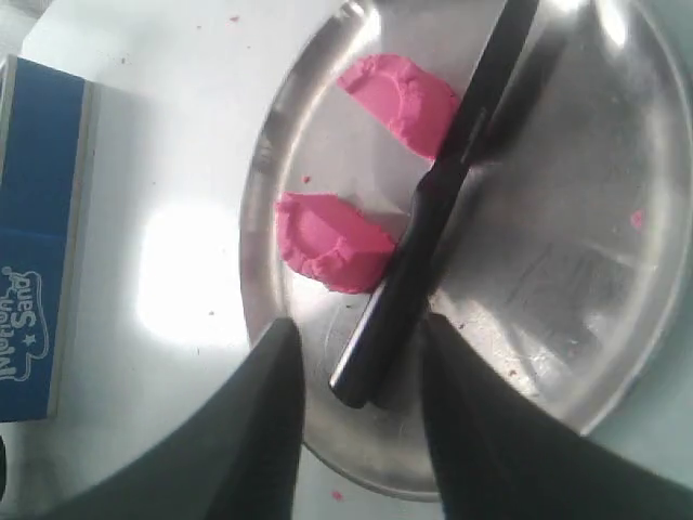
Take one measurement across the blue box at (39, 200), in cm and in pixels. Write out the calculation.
Physical size ≈ 38.9 cm
Opposite edges: (26, 421), (48, 67)
Size in pixels = sqrt((48 - 26)^2 + (421 - 67)^2) = 355 px
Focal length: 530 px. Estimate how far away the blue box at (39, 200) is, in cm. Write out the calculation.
Distance = focal length * physical size / size in pixels = 530 * 38.9 / 355 = 58.1 cm
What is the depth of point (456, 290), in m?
0.241
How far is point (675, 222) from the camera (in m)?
0.185
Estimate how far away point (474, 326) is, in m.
0.230
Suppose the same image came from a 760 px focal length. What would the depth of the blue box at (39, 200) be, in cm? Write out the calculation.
Distance = focal length * physical size / size in pixels = 760 * 38.9 / 355 = 83.3 cm
